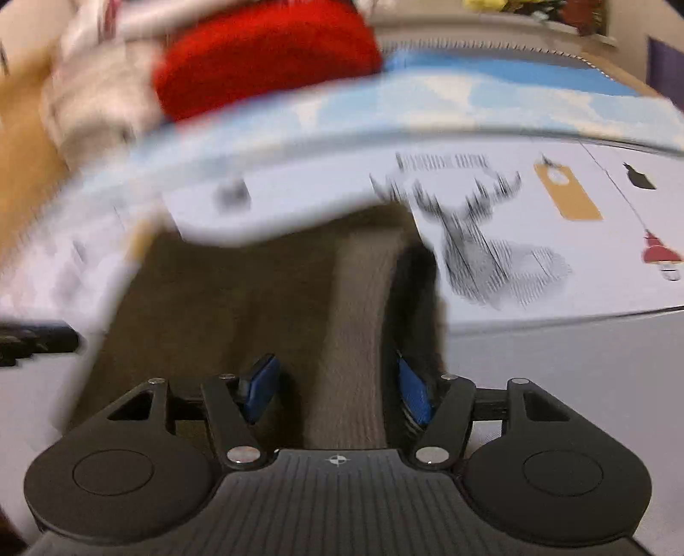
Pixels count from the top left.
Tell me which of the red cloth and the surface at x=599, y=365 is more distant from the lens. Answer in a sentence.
Of the two, the red cloth and the surface at x=599, y=365, the farther is the red cloth.

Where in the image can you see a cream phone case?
I don't see a cream phone case.

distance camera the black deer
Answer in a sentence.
The black deer sits 28.4cm from the camera.

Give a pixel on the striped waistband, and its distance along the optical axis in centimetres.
I can't spot any striped waistband.

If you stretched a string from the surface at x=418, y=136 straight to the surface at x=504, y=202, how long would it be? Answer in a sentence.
The estimated distance from the surface at x=504, y=202 to the surface at x=418, y=136 is 18.8cm.

